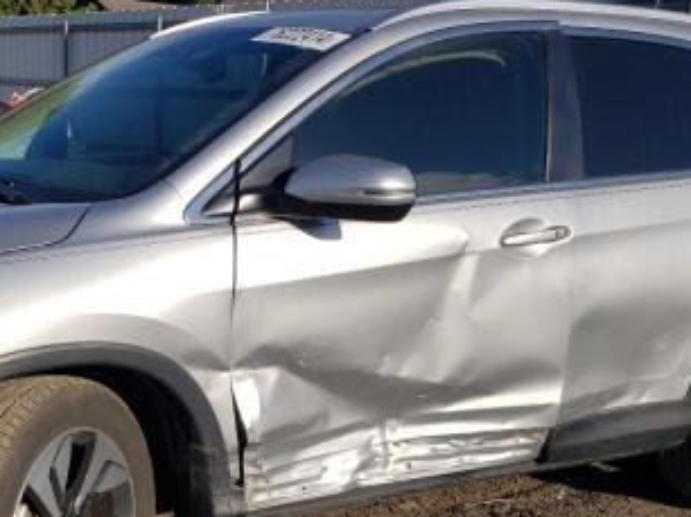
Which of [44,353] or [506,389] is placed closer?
[44,353]

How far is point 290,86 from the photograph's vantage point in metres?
3.48

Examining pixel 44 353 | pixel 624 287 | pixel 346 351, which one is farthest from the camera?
pixel 624 287

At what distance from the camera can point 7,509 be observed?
2.82 m

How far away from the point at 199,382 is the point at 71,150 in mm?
967

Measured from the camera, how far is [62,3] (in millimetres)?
46961

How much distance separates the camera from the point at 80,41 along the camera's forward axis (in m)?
18.4

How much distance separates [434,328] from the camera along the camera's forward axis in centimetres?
361

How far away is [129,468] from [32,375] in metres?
0.37

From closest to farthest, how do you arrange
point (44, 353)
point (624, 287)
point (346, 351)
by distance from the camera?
1. point (44, 353)
2. point (346, 351)
3. point (624, 287)

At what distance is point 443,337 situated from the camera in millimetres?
3632

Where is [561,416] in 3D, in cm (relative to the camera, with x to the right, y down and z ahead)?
(68, 51, 399)

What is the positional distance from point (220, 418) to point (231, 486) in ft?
0.65

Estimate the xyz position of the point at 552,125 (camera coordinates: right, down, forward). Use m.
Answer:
(0.64, -0.41, 4.03)

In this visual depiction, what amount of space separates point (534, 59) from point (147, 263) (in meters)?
1.62

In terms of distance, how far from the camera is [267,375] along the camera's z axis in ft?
10.8

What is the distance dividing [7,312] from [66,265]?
21 centimetres

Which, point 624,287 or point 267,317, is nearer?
point 267,317

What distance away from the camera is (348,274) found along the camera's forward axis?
11.2 feet

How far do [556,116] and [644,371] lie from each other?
2.94 ft

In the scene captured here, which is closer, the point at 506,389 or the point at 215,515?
the point at 215,515

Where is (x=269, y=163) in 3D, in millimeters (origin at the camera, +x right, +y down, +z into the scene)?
(-206, -255, 3360)

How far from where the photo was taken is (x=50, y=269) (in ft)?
9.62
